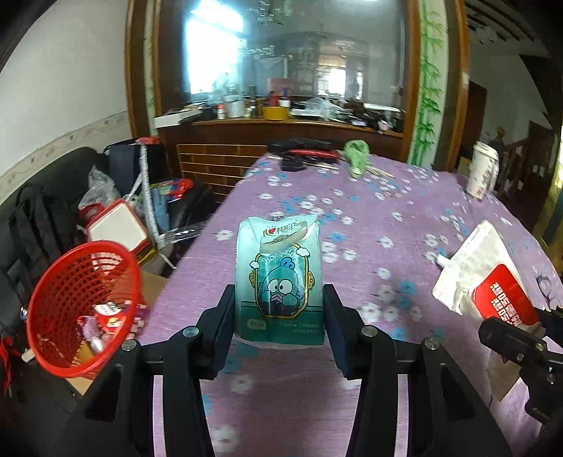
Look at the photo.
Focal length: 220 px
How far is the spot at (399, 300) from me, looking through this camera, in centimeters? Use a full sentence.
The depth of the spot at (399, 300) is 22.6cm.
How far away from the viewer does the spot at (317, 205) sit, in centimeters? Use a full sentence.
In this image, the depth of the spot at (317, 205) is roughly 39.7cm.
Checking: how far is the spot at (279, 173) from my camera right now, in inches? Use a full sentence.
The spot at (279, 173) has a depth from the camera of 20.1in.
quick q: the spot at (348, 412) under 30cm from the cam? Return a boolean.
true
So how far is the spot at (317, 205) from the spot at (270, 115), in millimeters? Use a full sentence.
The vector from the spot at (317, 205) to the spot at (270, 115) has a length of 577mm.
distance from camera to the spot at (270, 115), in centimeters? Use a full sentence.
In this image, the depth of the spot at (270, 115) is roughly 77.7cm.
